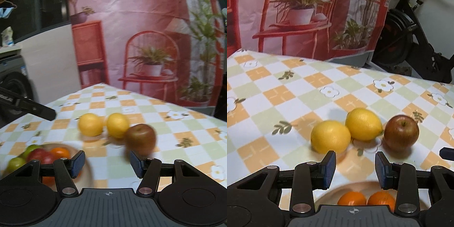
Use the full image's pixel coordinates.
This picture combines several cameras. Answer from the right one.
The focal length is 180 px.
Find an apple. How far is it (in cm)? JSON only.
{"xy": [401, 132], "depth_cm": 28.7}
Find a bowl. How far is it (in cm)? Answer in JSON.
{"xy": [326, 199], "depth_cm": 20.5}
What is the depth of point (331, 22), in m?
0.93
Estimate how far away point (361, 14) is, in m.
1.04
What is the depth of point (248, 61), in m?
0.43
